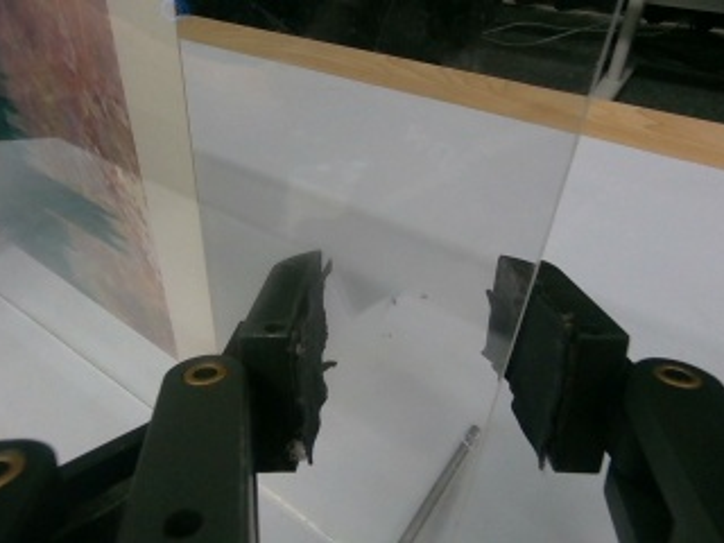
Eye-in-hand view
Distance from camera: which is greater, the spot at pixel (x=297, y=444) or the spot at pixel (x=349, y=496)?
spot at pixel (x=349, y=496)
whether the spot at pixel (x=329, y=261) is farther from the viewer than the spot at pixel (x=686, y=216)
No
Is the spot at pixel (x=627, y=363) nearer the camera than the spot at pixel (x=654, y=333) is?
Yes
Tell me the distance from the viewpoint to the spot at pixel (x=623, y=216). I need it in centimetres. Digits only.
28.9
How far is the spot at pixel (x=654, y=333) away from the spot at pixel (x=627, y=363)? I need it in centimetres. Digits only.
18.9
